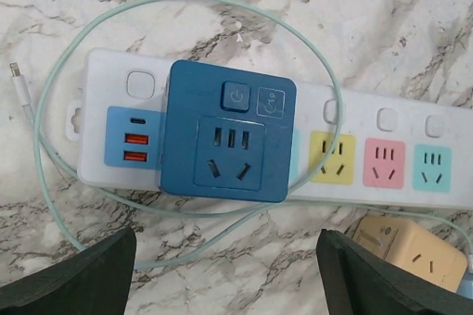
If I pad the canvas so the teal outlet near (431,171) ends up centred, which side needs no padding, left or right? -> left
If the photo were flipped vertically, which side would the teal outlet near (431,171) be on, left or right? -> right
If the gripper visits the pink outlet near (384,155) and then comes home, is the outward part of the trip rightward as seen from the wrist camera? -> yes
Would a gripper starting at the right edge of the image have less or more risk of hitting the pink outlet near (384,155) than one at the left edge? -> more
